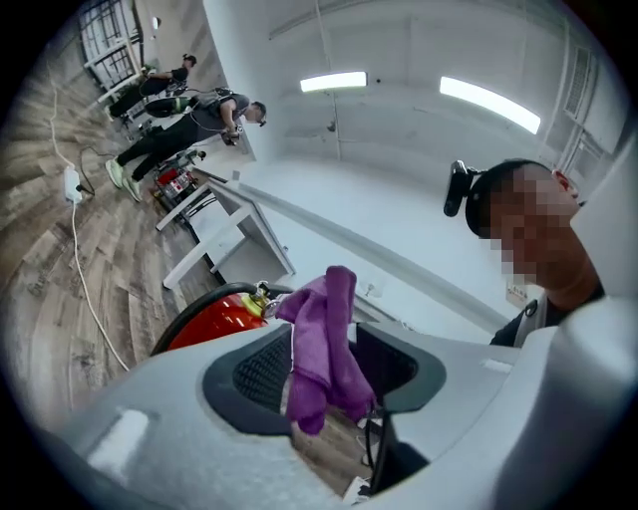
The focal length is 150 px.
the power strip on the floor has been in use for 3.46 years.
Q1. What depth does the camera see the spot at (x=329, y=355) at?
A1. 11.3 centimetres

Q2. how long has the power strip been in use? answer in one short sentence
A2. it's been in use for 3.46 years.

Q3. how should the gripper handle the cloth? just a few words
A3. pinch a fold and lift gently

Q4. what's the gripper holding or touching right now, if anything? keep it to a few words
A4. a purple cloth

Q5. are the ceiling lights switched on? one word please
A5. yes

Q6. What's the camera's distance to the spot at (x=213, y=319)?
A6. 15.5 centimetres

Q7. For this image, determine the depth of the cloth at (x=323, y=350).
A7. 11.4 centimetres

